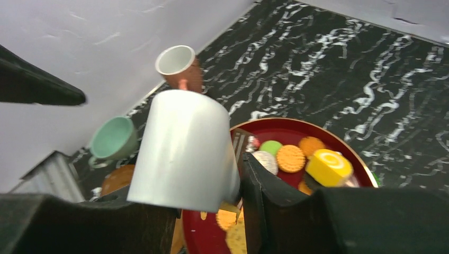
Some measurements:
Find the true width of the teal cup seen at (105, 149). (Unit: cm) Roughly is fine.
10 cm
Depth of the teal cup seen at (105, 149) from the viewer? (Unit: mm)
473 mm
